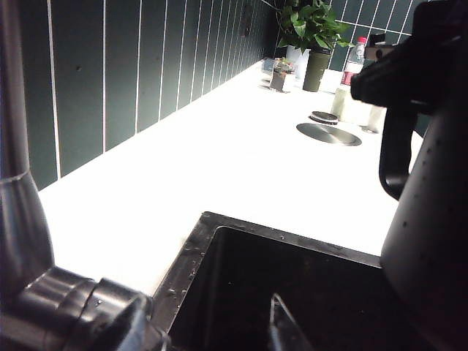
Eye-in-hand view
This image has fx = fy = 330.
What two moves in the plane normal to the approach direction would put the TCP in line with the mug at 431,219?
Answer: Right 7.0 cm and up 1.6 cm
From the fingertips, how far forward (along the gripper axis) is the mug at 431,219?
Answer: 2.2 cm
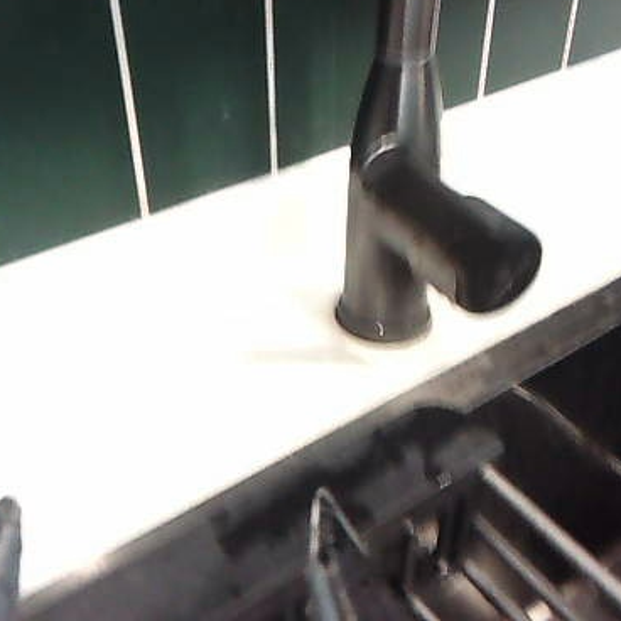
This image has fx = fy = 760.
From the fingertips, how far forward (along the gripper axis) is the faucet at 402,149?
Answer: 23.3 cm
